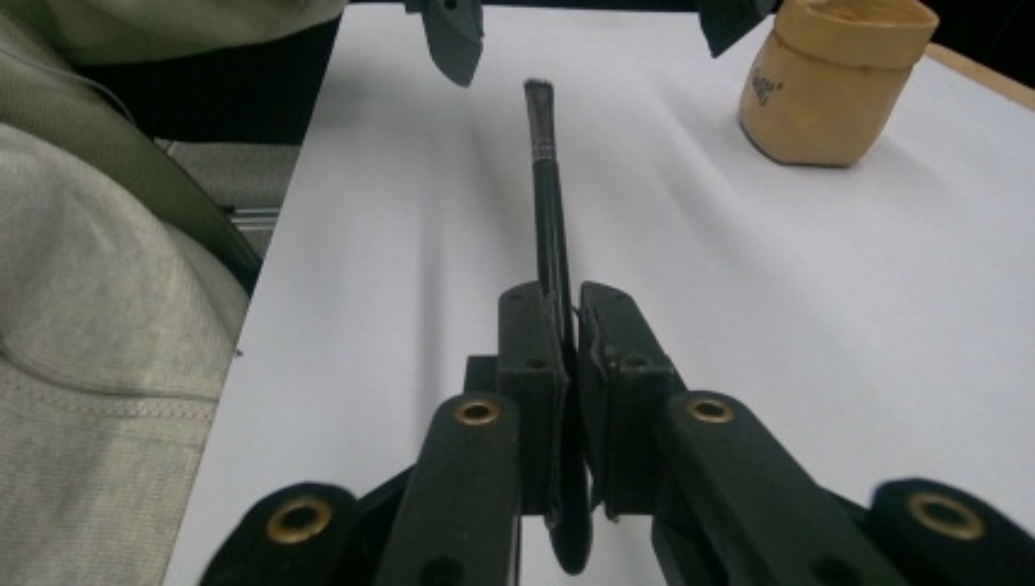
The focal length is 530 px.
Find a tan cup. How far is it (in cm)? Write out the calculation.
Position in the image: (843, 50)
Edges: (767, 41), (891, 103)
Size in the image = √((891 - 767)² + (103 - 41)²) = 139 px
True size ≈ 7.0 cm
Distance from the camera = focal length · true size / size in the image = 530 · 7.0 / 139 = 26.7 cm
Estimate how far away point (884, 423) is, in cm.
17.6
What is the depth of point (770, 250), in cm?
24.1
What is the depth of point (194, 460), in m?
0.176
